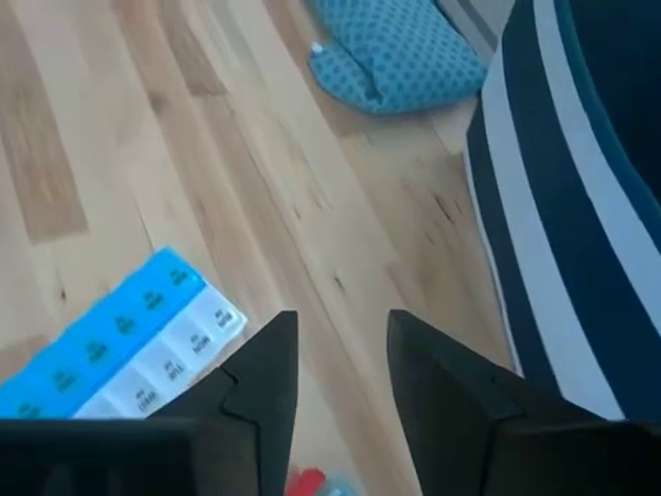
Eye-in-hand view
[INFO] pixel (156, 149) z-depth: 16.5 inches
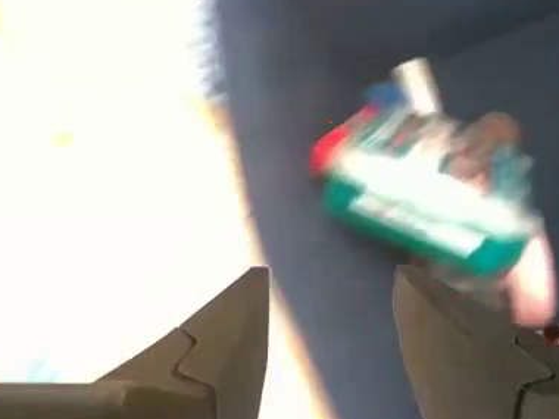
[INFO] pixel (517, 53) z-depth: 16.7 inches
